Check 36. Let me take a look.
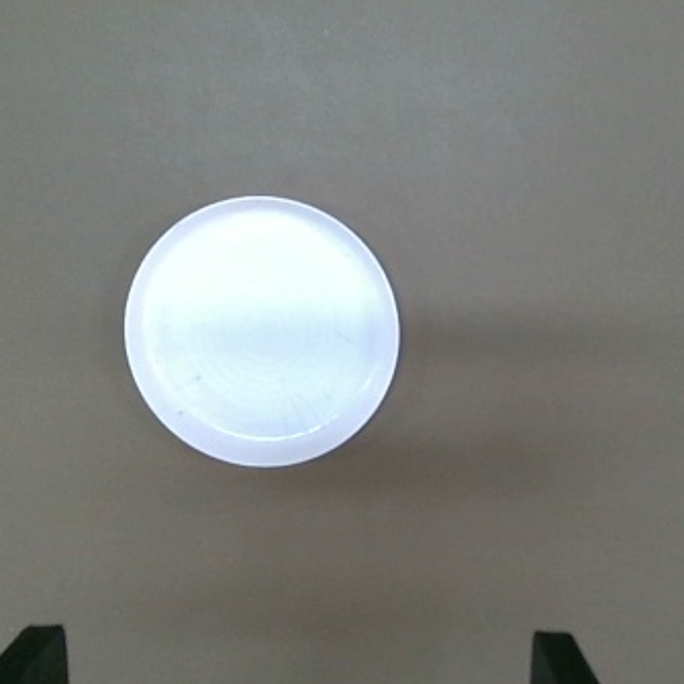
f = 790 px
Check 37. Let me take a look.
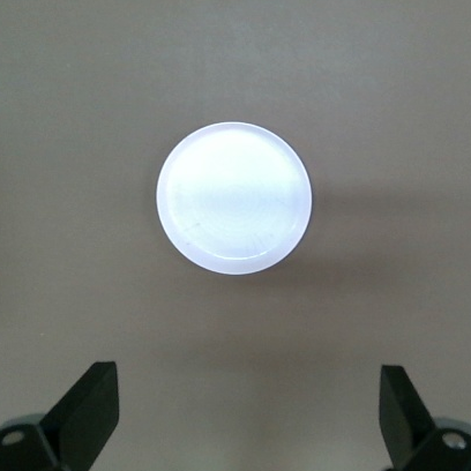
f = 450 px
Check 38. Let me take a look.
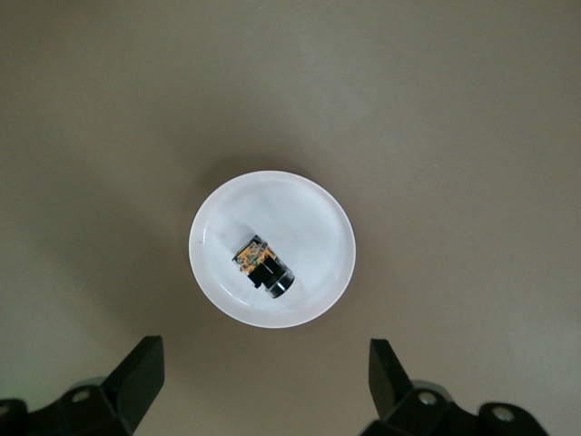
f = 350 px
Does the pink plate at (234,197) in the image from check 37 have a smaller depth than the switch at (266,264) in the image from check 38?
no
